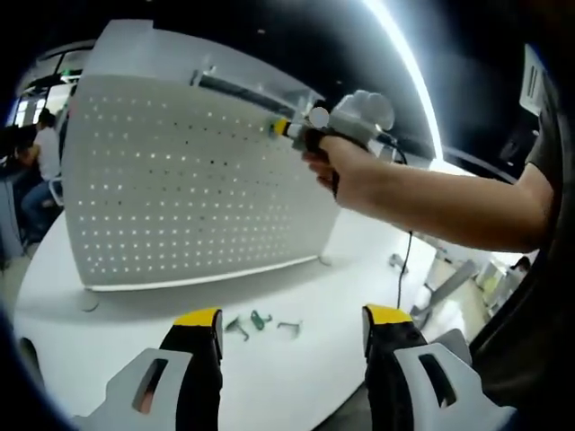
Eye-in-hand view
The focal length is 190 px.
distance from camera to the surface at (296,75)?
105.4 inches.
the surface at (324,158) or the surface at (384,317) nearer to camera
The surface at (384,317).
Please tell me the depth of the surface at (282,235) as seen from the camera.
19.3 inches.
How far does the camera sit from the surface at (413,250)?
45.6 inches.
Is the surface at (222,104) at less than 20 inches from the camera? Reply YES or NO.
YES.
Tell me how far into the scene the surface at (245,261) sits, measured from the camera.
17.5 inches.
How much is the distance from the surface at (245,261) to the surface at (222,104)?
13.6 inches.
